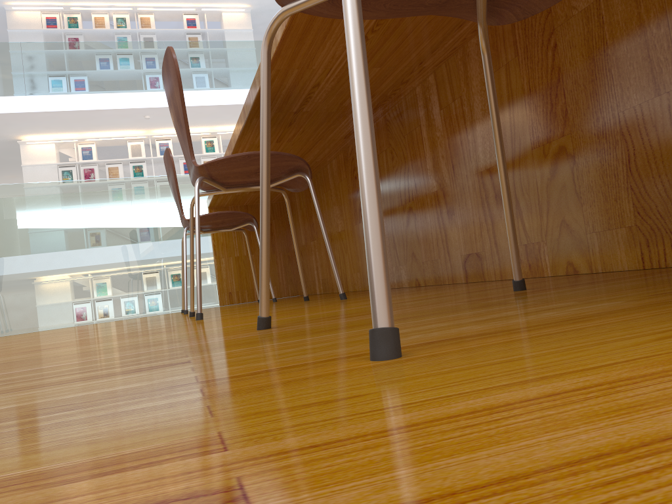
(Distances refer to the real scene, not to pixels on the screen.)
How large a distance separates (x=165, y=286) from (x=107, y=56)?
5.96 metres

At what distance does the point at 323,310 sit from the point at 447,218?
0.64 metres

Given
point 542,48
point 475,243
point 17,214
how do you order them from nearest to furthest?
1. point 542,48
2. point 475,243
3. point 17,214

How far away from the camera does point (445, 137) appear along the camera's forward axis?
1.51 meters

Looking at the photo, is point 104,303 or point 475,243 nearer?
point 475,243

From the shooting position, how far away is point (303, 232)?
309cm

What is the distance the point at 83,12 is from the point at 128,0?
2.47ft

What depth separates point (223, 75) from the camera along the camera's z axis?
838 cm

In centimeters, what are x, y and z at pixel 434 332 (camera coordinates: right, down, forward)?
(7, 6, 41)

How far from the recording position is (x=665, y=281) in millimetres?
606

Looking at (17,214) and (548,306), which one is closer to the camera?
(548,306)

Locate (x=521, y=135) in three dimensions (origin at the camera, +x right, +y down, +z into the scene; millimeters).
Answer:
(383, -240, 1201)

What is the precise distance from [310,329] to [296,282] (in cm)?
279

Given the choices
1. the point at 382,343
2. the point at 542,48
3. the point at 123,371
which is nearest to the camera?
the point at 382,343

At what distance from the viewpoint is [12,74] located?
299 inches

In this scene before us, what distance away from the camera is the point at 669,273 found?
2.41 ft

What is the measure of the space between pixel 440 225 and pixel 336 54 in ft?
1.78

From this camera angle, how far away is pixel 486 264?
4.54ft

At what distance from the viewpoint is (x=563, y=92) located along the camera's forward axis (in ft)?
3.50

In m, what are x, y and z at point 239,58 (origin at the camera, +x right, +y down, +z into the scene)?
(-1.41, -2.81, 8.47)

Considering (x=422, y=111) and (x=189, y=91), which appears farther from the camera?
(x=189, y=91)

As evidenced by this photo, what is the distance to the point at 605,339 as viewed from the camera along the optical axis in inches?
11.0

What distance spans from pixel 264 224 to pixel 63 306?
2.70m
